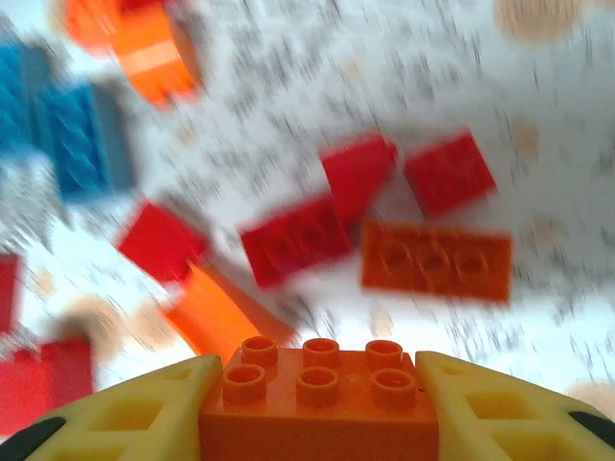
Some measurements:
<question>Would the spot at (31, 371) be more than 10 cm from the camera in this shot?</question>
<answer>Yes.</answer>
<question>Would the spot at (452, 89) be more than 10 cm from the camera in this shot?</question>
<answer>Yes.</answer>
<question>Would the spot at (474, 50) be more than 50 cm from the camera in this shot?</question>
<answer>No.</answer>
